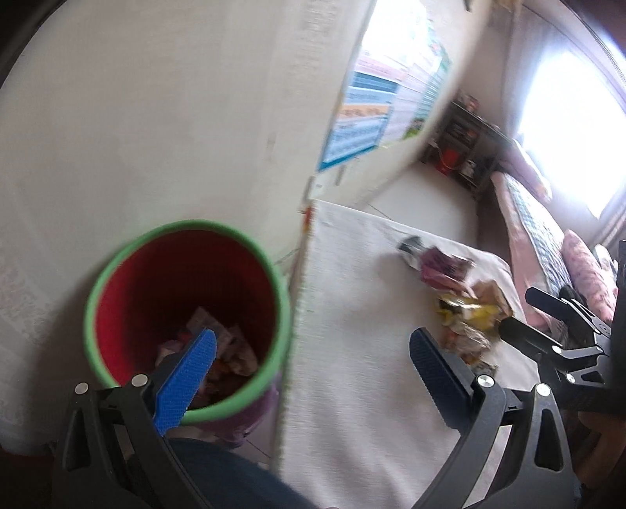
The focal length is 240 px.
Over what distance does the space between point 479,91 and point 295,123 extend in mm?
2499

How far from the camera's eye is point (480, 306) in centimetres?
29.4

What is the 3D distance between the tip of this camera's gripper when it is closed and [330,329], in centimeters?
15.6

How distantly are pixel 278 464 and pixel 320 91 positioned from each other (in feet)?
1.873

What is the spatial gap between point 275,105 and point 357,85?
27.2 centimetres

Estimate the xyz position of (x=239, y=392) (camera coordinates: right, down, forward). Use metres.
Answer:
(-0.067, 0.116, 0.187)

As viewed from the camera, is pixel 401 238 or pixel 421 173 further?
pixel 421 173

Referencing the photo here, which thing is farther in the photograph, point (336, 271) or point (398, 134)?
point (398, 134)

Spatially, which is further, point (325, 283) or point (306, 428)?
point (325, 283)

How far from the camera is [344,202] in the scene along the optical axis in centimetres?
96.5

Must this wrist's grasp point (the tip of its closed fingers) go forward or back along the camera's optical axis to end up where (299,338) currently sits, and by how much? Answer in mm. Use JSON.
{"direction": "forward", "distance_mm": 131}

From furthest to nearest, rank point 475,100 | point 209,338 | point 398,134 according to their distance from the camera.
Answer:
point 475,100 > point 398,134 > point 209,338

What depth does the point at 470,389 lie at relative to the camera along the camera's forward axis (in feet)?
0.201

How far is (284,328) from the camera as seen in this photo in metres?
0.241

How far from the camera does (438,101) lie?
47.85 inches

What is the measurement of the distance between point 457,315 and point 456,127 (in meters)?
2.427

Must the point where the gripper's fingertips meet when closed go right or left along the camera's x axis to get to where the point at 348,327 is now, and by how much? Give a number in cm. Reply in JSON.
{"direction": "right", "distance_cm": 4.3}

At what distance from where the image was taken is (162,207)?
0.921ft

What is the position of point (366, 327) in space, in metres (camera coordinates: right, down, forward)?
(0.067, 0.081, 0.295)

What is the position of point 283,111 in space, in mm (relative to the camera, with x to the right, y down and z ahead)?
(-52, -260, 350)

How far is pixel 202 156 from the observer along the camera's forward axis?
0.286 metres

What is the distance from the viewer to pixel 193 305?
39.7 cm

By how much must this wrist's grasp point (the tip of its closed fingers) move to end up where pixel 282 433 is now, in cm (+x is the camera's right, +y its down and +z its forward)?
(-3.0, 13.1, 6.0)

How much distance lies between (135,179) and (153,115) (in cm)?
7.9

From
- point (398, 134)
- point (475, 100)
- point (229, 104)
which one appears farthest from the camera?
point (475, 100)

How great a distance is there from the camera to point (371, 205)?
1281 millimetres

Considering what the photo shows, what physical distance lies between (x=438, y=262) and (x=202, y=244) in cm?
33.4
